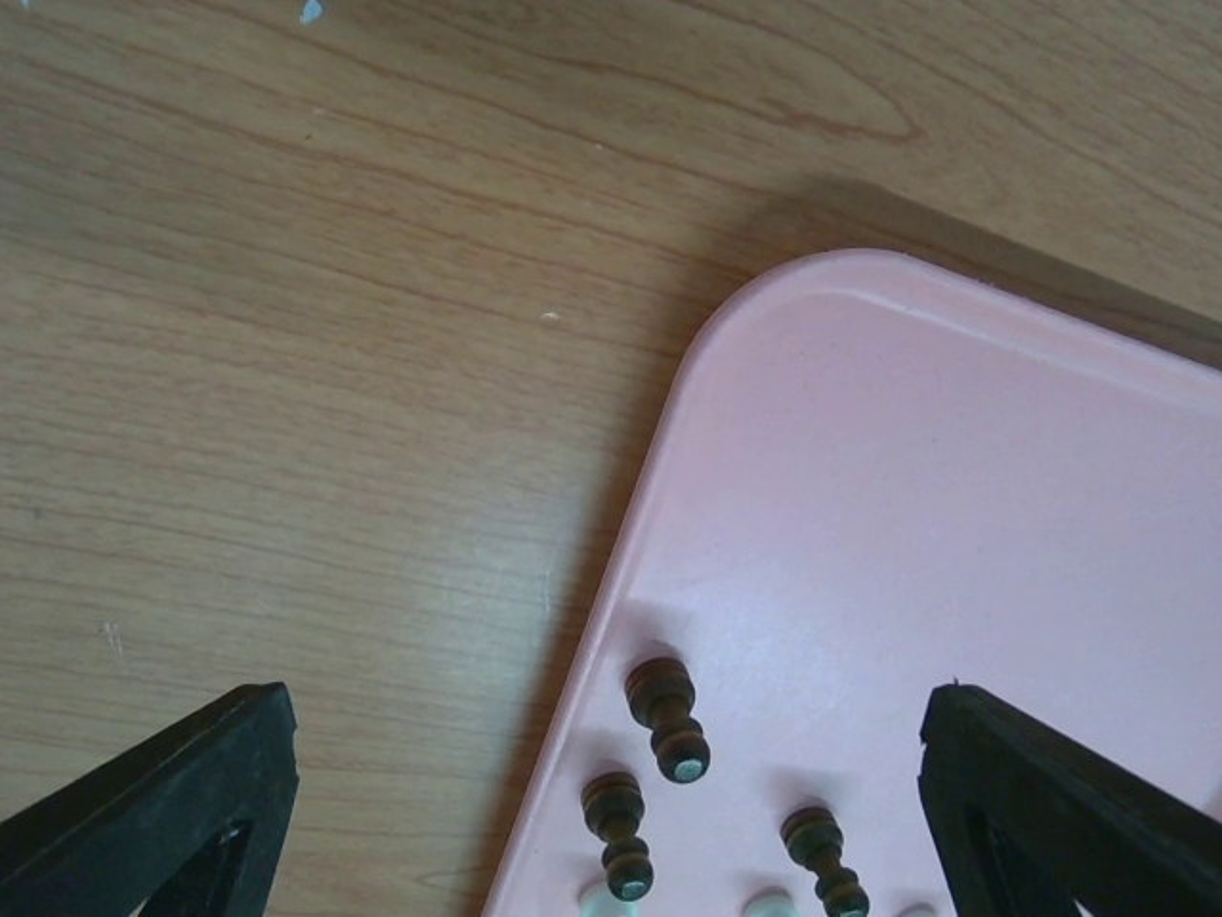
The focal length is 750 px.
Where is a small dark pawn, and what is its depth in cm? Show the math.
Location: (659, 688)
Edge pixels: (652, 659), (683, 782)
Size in the image = sqrt((683 - 652)**2 + (782 - 659)**2) = 127 px
True size ~ 2.8 cm
Distance from the camera = focal length * true size / size in the image = 750 * 2.8 / 127 = 16.5 cm
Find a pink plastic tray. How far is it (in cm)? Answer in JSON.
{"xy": [919, 478], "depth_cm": 16.9}
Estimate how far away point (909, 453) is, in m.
0.17
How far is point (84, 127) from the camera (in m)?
0.12
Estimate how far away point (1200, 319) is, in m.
0.17
